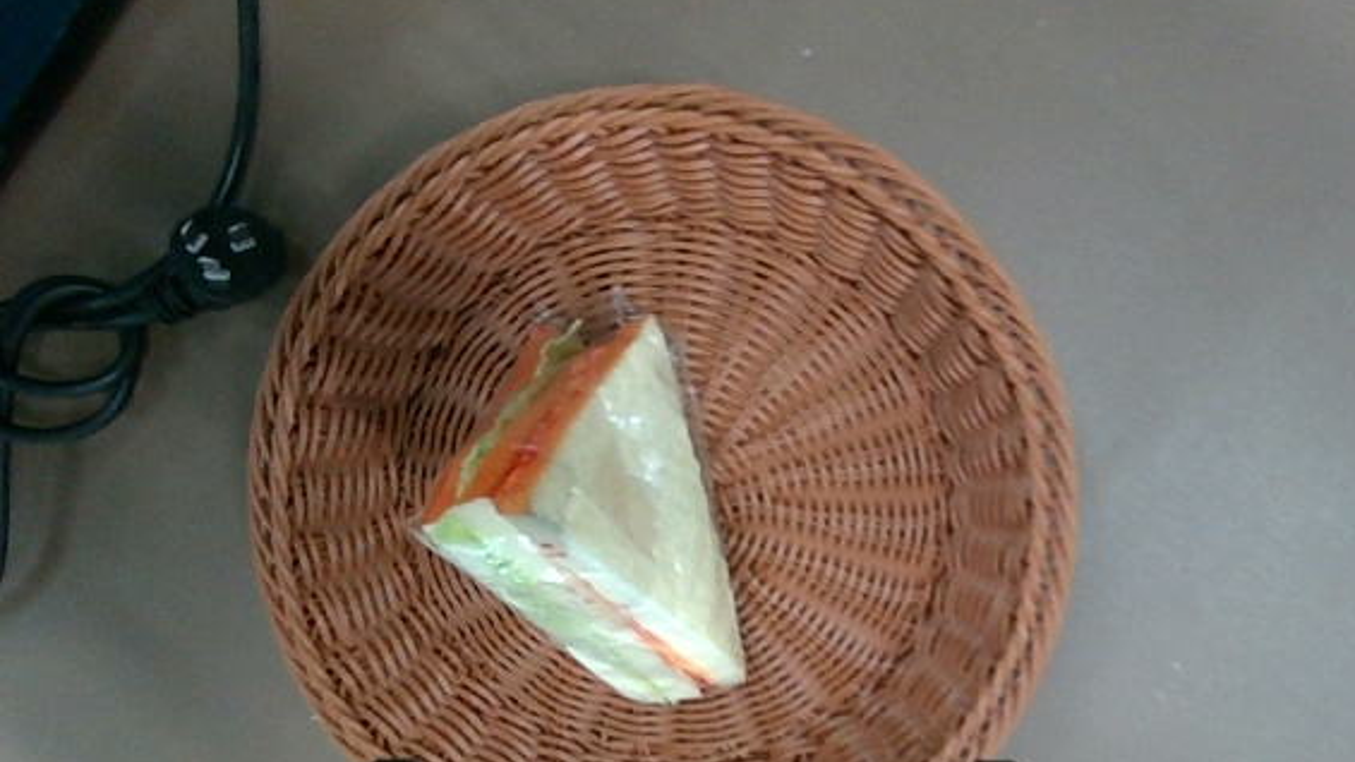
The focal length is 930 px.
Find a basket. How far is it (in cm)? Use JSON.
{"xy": [934, 492], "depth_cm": 35.9}
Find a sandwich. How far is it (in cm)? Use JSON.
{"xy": [600, 521], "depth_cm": 26.9}
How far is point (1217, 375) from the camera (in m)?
0.360
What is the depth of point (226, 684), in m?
0.401
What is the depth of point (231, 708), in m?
0.402
